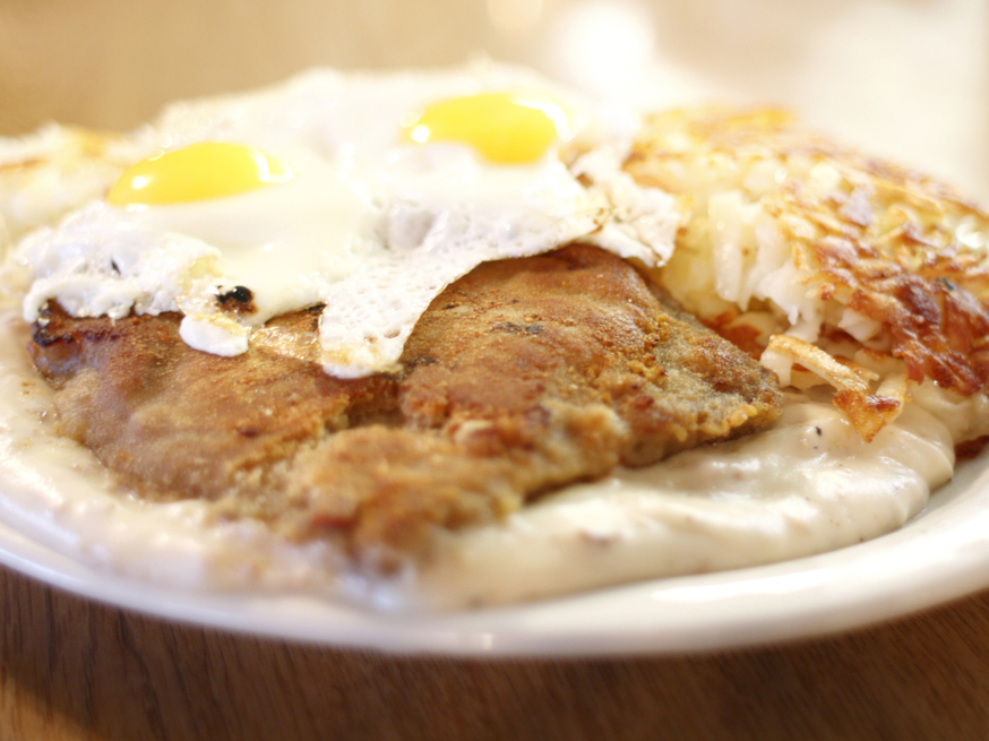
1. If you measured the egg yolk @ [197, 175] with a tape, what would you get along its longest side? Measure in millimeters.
45 millimeters
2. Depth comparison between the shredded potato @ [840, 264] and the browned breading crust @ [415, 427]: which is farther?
The shredded potato
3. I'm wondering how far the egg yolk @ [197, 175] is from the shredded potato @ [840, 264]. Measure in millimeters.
161 millimeters
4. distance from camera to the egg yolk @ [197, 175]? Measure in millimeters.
268 millimeters
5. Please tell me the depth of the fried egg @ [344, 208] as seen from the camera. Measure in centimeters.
27.0 centimeters
